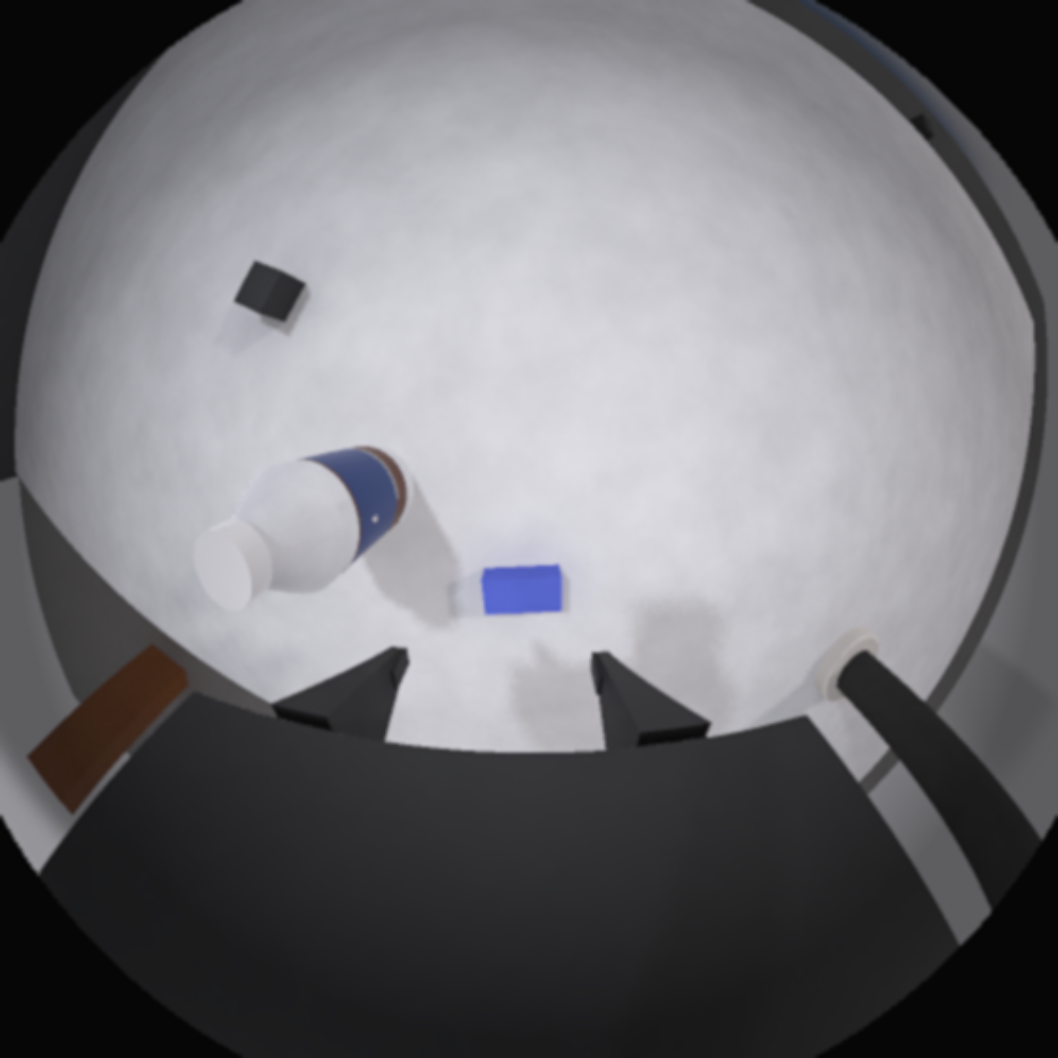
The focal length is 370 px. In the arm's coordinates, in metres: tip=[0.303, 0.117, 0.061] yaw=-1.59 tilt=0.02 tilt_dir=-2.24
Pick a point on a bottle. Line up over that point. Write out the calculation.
Bottle: pixel (303, 524)
Going straight down, the gripper lands at: (512, 529)
Gap right in the picture ~ -0.076 m
Gap up in the picture ~ 0.037 m
Picture right, in the arm's axes = (cos(yaw), sin(yaw)) = (cos(-1.59), sin(-1.59)) = (-0.019, -1.000)
Picture up, in the arm's axes = (-sin(yaw), cos(yaw)) = (1.000, -0.019)
Move = gap right * picture right + gap up * picture up = -0.076 * (-0.019, -1.000) + 0.037 * (1.000, -0.019) = (0.038, 0.075) m
Goal = tip + move = (0.303, 0.117) + (0.038, 0.075) = (0.341, 0.192) m
Length of the move = sqrt(0.038**2 + 0.075**2) = 0.084 m
Lined up before moving (within 0.02 m)? 0.084 >= 0.02, so no
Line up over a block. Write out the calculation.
Block: pixel (522, 590)
Going straight down, the gripper lands at: (512, 529)
Gap right in the picture ~ 0.007 m
Gap up in the picture ~ -0.035 m
Picture right, in the arm's axes = (cos(yaw), sin(yaw)) = (cos(-1.59), sin(-1.59)) = (-0.019, -1.000)
Picture up, in the arm's axes = (-sin(yaw), cos(yaw)) = (1.000, -0.019)
Move = gap right * picture right + gap up * picture up = 0.007 * (-0.019, -1.000) + (-0.035) * (1.000, -0.019) = (-0.035, -0.006) m
Goal = tip + move = (0.303, 0.117) + (-0.035, -0.006) = (0.268, 0.111) m
Length of the move = sqrt((-0.035)**2 + (-0.006)**2) = 0.036 m
Lined up before moving (within 0.02 m)? 0.036 >= 0.02, so no
